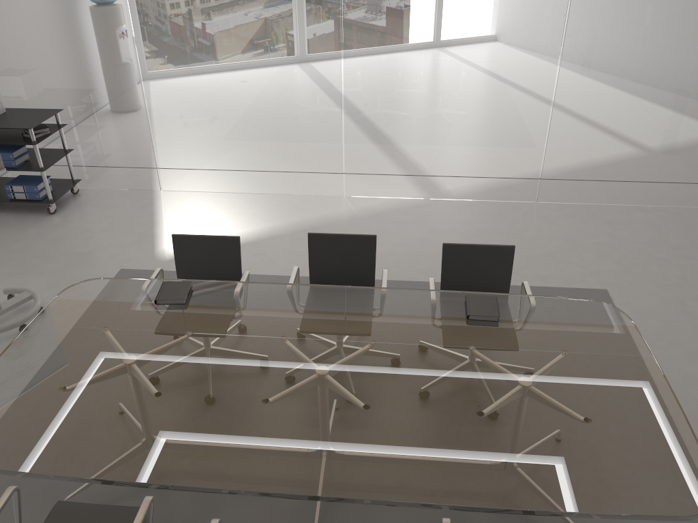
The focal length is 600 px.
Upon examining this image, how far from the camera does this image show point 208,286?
3.33 m

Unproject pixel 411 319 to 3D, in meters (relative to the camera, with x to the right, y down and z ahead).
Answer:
(0.32, 0.29, 3.06)

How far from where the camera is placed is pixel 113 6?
529 centimetres

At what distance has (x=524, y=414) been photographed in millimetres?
2486

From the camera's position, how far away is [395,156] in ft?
18.9

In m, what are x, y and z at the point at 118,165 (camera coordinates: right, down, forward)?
(-2.31, -0.96, 6.08)

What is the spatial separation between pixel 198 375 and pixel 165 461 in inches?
19.0

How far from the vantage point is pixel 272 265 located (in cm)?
491

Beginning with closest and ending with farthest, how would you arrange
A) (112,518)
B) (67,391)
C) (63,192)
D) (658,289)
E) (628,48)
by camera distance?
(112,518) < (67,391) < (658,289) < (628,48) < (63,192)

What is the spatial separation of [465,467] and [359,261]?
1.69 metres

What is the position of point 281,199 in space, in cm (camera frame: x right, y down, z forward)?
(-66, -61, 598)

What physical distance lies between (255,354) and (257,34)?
11.4 feet

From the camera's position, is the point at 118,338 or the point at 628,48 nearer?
the point at 118,338

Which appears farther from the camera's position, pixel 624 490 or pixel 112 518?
pixel 112 518

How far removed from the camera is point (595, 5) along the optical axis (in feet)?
16.2

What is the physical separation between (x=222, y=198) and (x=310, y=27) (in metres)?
1.85

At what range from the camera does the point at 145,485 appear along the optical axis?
2214 mm

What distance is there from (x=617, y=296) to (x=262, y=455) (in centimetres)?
322

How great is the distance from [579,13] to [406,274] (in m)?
2.60

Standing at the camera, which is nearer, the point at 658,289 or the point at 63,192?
the point at 658,289

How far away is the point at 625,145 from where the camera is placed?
5508 mm

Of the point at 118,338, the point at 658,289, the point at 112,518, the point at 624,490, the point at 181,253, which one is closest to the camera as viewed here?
the point at 624,490

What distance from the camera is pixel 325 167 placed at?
589cm
